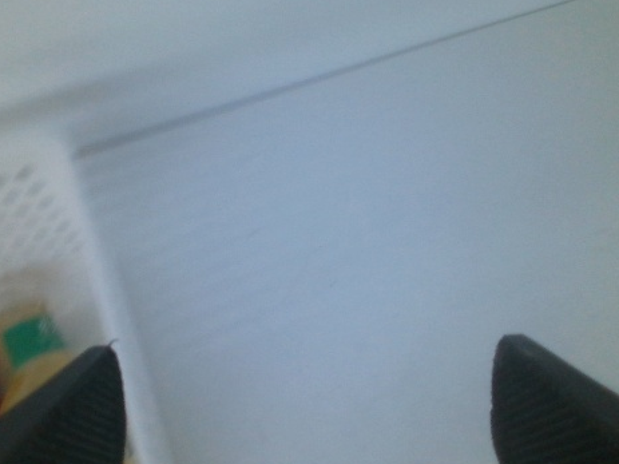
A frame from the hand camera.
Compare the depth of the spot at (150, 318) and the spot at (587, 67). Which is farther? Answer: the spot at (587, 67)
How far does the camera sit from the spot at (159, 58)? A rough figure will do. Write numbers in words. Answer: forty-four centimetres
Looking at this photo, what's the depth of the spot at (294, 78)? A rough figure will do. Write numbers in words. Answer: fifty-two centimetres
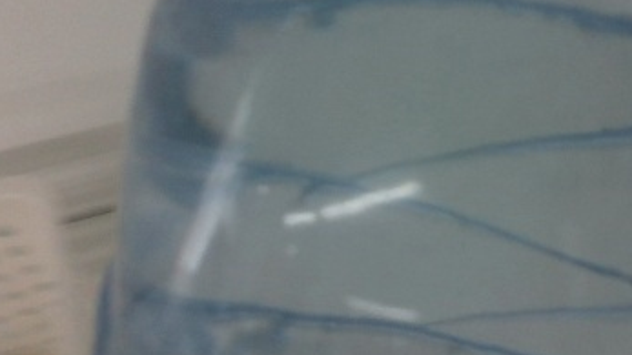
Compare the depth of the spot at (188, 181) and the spot at (368, 324). Which is farther? Answer: the spot at (188, 181)
How far does the camera sit from the spot at (254, 261)? A rough figure will do. Write numbers in words. Answer: twenty-three centimetres
Looking at this photo, what's the depth of the spot at (130, 71)? A rough figure will do. Write numbers in words. Answer: forty-five centimetres
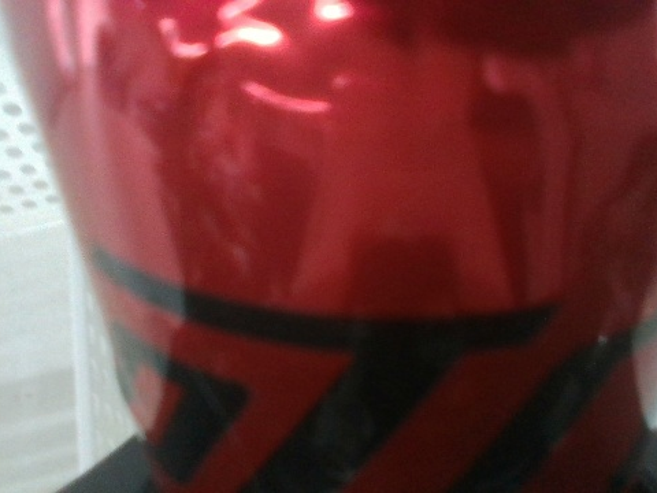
Compare the depth of the spot at (23, 25) and the spot at (486, 456). Which is farther? Answer: the spot at (23, 25)
How far does the camera sit from the spot at (122, 349)? A rough figure will do. Write numbers in words. Answer: thirty-one centimetres
Looking at this photo, what's the depth of the spot at (41, 440)? A rough figure will do. Write numbers in words. Answer: thirty-eight centimetres
